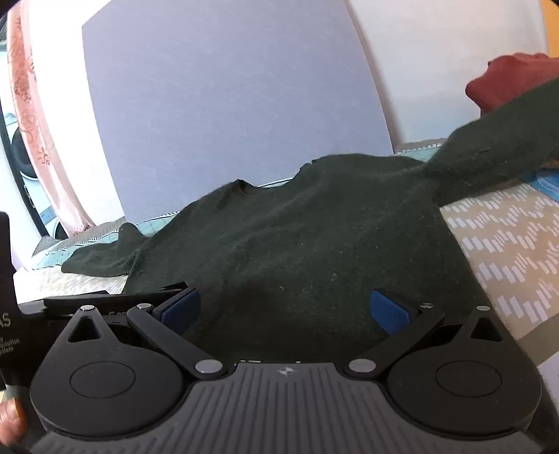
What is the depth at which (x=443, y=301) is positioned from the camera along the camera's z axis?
0.137m

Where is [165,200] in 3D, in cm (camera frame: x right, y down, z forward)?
(-25.2, -6.4, 52.3)

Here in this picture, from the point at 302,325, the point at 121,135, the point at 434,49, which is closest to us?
the point at 302,325

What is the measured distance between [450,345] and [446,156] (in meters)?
0.239

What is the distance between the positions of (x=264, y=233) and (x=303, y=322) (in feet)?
0.438

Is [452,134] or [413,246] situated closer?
[413,246]

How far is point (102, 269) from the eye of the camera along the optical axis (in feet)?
1.250

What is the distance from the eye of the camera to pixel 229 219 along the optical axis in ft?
1.200

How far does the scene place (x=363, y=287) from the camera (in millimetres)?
170

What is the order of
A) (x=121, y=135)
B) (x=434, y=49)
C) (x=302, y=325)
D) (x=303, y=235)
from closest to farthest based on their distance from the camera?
(x=302, y=325) < (x=303, y=235) < (x=434, y=49) < (x=121, y=135)

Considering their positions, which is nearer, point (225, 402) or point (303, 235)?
point (225, 402)

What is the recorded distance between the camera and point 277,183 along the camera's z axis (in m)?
0.446

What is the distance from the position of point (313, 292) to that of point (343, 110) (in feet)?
1.087

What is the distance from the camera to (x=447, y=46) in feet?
1.178

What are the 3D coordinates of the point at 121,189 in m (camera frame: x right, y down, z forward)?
(-0.387, -0.098, 0.537)

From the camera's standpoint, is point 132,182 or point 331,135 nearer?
point 331,135

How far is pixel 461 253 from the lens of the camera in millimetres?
157

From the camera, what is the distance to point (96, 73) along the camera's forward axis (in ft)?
1.419

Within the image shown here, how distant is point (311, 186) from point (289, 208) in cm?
4.8

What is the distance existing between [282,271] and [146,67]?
0.516m

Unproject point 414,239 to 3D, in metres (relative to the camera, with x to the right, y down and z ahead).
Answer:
(0.100, 0.007, 0.180)

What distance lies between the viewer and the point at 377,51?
39.8 centimetres

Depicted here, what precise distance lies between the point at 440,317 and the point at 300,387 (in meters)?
0.060
